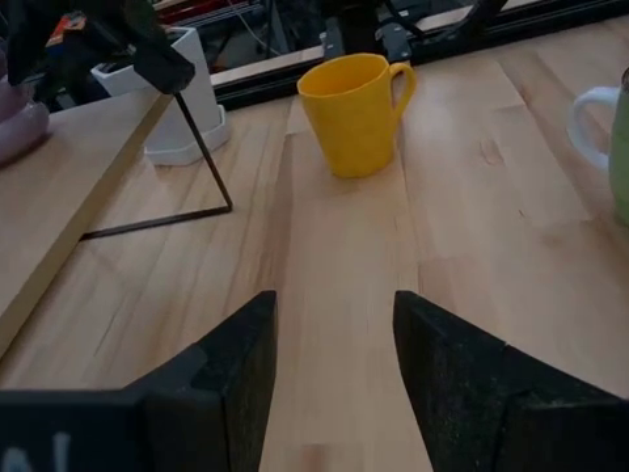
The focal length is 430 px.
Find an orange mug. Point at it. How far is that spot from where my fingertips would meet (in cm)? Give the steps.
Where the fingertips would meet: at (343, 314), depth ≈ 11.0 cm
Orange mug: at (354, 112), depth ≈ 38.2 cm
Ahead = object depth - fingertip depth = 38.2 - 11.0 = 27.2 cm
Right of the fingertips ≈ 3.5 cm
Down from the fingertips ≈ -13.5 cm
Straight-line distance = √(ahead² + right² + down²) = √(27.2² + 3.5² + (-13.5)²) = 30.6 cm
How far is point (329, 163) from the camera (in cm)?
44.8
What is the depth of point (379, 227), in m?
0.379
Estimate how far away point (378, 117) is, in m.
0.398
